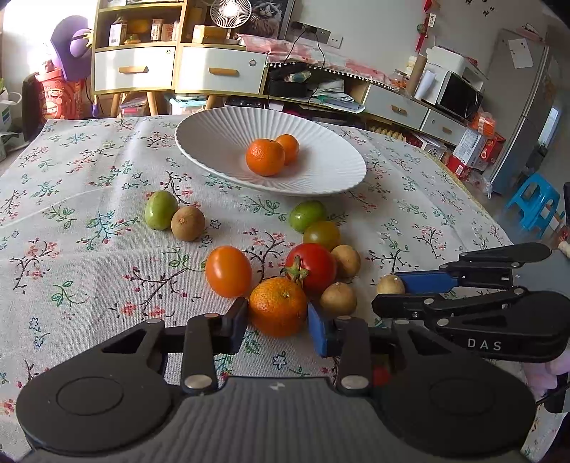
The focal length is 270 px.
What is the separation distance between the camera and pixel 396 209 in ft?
0.99

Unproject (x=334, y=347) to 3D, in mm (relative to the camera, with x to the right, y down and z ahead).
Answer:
(23, 40, 97)

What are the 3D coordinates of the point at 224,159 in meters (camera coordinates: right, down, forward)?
(-0.056, -0.090, 0.269)

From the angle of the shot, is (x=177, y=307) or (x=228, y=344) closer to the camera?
(x=228, y=344)

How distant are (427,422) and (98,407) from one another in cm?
7.4

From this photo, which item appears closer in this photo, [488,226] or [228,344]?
[228,344]

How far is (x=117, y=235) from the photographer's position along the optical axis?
7.23 inches

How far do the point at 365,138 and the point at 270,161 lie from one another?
0.940 ft

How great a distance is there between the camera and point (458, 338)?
0.351 ft

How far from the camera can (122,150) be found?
0.871 ft

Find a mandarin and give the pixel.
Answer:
(278, 306)

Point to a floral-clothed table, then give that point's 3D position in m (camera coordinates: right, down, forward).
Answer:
[71, 199], at (-0.195, -0.042, 0.195)

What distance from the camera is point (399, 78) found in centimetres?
123.8

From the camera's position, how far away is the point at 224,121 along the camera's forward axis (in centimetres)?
30.3

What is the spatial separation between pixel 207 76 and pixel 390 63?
1.11m

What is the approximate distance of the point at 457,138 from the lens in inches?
57.25

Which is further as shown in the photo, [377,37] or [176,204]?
[377,37]

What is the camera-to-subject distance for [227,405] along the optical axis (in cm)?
5.1

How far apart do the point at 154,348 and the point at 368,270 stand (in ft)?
0.61
